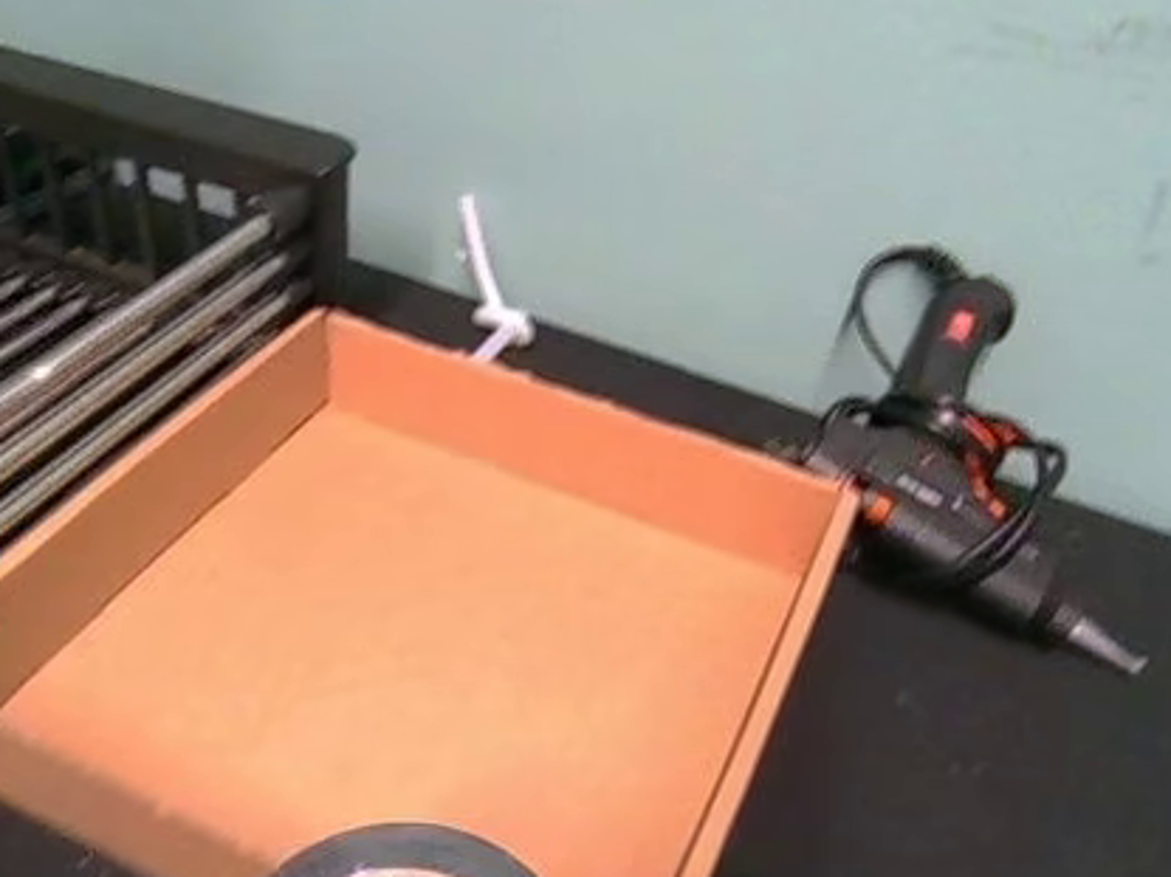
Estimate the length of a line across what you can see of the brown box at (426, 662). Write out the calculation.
Physical span ~ 20.0 cm
Edges: (38, 531), (748, 772)
Span in the image = sqrt((748 - 38)**2 + (772 - 531)**2) = 750 px
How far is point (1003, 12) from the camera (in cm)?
34.7
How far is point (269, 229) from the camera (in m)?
0.368
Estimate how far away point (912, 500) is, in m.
0.357
